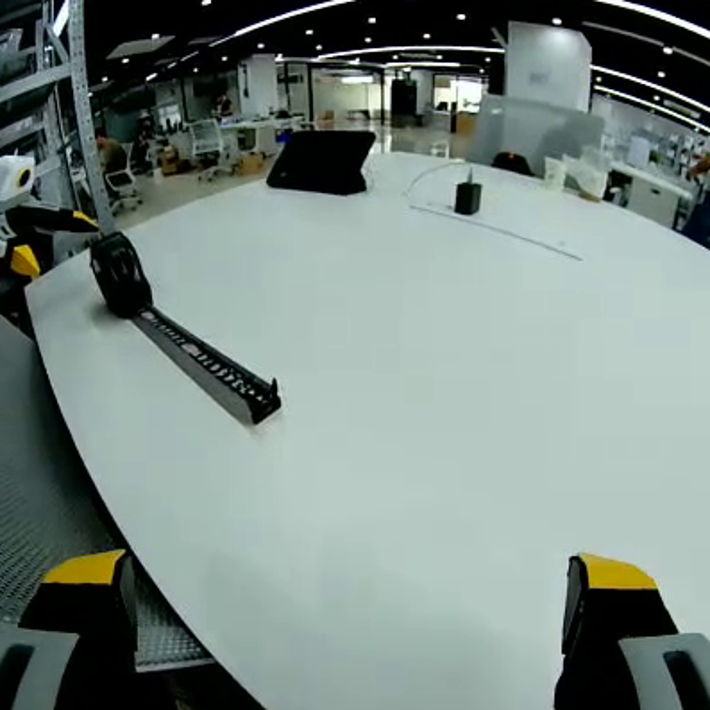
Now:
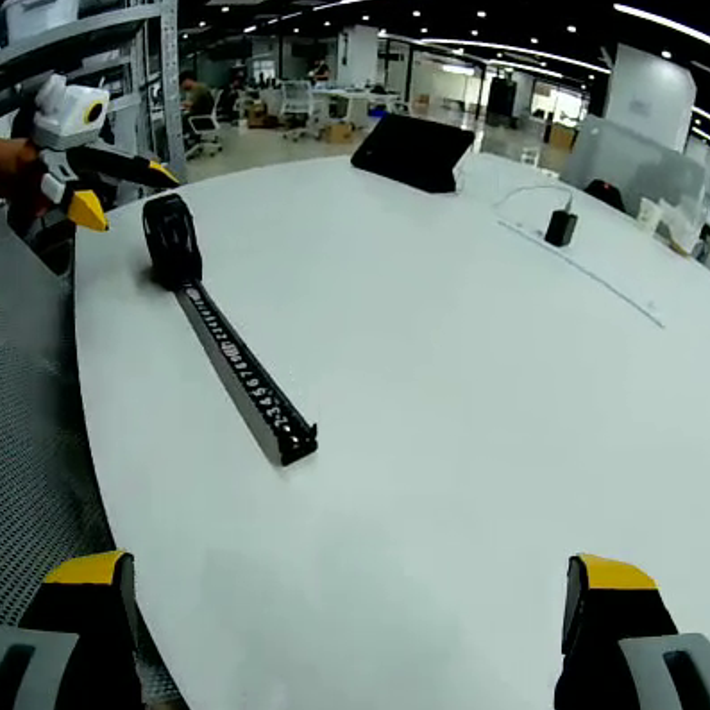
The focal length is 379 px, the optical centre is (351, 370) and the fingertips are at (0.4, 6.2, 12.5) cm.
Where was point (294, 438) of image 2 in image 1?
[259, 397]
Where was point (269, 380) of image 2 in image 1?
[228, 361]
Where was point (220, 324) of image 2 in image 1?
[177, 332]
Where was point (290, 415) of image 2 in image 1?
[252, 382]
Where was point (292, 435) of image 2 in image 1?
[257, 396]
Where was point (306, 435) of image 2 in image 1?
[269, 392]
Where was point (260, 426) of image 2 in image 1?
[228, 397]
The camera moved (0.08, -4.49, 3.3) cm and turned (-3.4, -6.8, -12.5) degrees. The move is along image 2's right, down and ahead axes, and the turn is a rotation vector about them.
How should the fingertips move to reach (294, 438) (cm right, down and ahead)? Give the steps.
Match in image 1: (259, 397)
Lens distortion: small
With the camera's turn undone = (259, 397) rotated by (3.4, 6.8, 12.5) degrees = (304, 359)
Shift in y = 359 - 438 = -79 px
Pixels from centre = 359 - 370 = -11 px
Depth = (focal length * move down - pixels from centre * move ahead) / shift = (379 * (-4.49) - (-11) * 3.3) / (-79) = (-1701.71 - (-36.3)) / (-79) = -1665.41 / (-79) = 21.1 cm
Right of the camera = (x - centre x) * depth / focal length = (294 - 351) * 21.1 / 379 = -3.2 cm
Down from the camera = (y - centre y) * depth / focal length = (438 - 370) * 21.1 / 379 = 3.8 cm
From the fingertips = (right, down, depth) - fingertips = (-3.2, 3.8, 21.1) - (0.4, 6.2, 12.5) = (-3.6, -2.4, 8.6) cm
Between the fingers? no
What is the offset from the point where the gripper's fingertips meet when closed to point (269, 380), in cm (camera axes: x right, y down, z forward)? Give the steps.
Match in image 1: (228, 361)
Lens distortion: small
With the camera's turn undone = (228, 361) rotated by (3.4, 6.8, 12.5) degrees = (282, 318)
Shift in y = 318 - 380 = -62 px
Pixels from centre = 318 - 370 = -52 px
Depth = (focal length * move down - pixels from centre * move ahead) / shift = (379 * (-4.49) - (-52) * 3.3) / (-62) = (-1701.71 - (-171.6)) / (-62) = -1530.11 / (-62) = 24.7 cm
Right of the camera ~ -5.5 cm
Down from the camera ~ 0.6 cm
From the fingertips = (right, down, depth) - fingertips = (-5.5, 0.6, 24.7) - (0.4, 6.2, 12.5) = (-5.9, -5.6, 12.2) cm
Between the fingers? no
